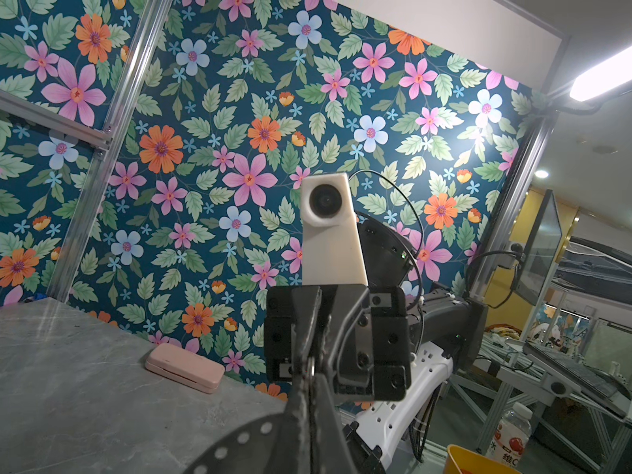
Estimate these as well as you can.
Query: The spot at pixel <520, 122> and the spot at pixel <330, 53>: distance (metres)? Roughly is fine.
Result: ~0.52 m
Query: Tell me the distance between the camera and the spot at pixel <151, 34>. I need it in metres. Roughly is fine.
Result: ~0.68 m
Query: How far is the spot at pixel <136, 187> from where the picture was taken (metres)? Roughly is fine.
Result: ~0.71 m
